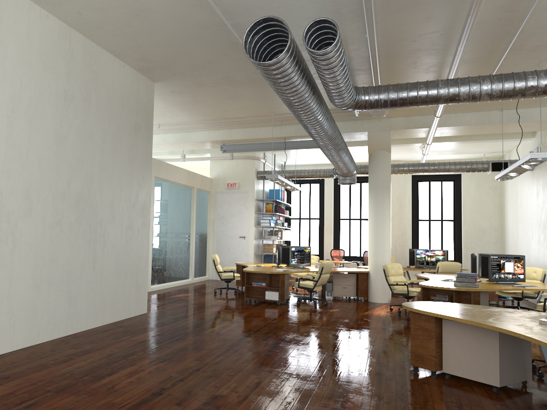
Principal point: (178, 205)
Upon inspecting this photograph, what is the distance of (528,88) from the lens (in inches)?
236

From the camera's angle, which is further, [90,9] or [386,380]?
[90,9]

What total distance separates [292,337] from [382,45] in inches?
182

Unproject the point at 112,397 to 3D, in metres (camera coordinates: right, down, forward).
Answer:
(-0.60, 1.74, 4.27)

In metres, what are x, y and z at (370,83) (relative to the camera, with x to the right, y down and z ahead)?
(3.60, -2.29, 8.91)

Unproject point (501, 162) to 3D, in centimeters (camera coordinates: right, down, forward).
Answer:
(852, -113, 1249)

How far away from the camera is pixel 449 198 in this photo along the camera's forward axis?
2382cm

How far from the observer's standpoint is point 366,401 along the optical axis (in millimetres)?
4356

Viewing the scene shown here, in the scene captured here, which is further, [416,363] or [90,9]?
[90,9]

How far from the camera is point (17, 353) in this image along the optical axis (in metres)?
5.72

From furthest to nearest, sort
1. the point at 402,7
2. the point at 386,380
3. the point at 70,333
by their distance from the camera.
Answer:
the point at 70,333 > the point at 402,7 > the point at 386,380

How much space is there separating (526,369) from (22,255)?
5799 millimetres

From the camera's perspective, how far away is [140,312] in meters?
8.73

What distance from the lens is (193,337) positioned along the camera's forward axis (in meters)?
6.88

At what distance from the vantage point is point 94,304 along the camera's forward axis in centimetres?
740

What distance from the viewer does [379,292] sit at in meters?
11.4

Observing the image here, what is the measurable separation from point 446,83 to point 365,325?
4.21m

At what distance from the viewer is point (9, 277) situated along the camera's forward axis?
5762 mm

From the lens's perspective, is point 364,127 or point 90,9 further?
point 364,127

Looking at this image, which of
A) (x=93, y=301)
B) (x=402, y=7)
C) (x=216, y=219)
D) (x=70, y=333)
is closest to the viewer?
(x=402, y=7)

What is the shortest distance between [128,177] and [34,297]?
293 cm

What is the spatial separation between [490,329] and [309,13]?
4.29 metres

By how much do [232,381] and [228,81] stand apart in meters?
5.95
